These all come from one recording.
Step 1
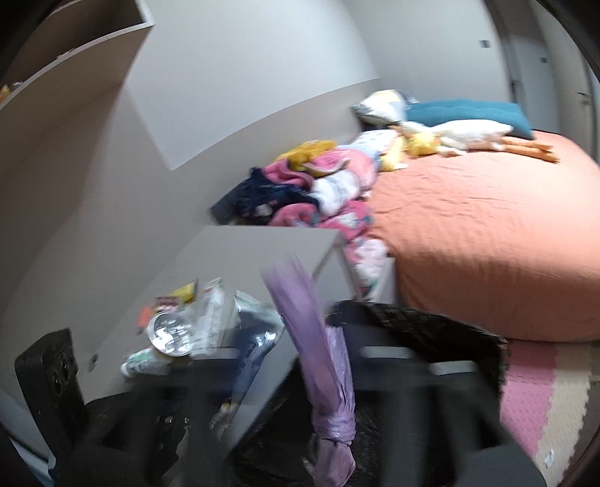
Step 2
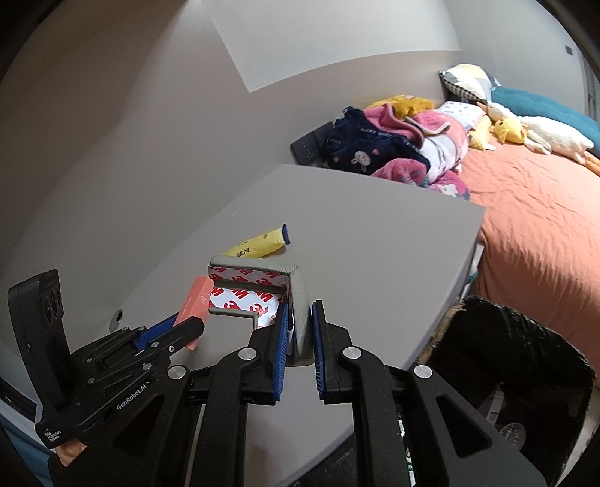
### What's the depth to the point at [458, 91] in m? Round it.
0.99m

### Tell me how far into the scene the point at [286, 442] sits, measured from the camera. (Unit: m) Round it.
0.16m

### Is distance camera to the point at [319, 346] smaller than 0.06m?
nope

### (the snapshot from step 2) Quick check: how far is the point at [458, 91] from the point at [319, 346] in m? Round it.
1.81m

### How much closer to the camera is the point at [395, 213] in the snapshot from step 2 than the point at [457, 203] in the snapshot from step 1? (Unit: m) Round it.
0.44m

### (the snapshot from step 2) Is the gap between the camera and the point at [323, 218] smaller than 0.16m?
nope

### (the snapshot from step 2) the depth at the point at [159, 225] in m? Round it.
0.45m

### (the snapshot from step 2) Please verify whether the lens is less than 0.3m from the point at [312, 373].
yep

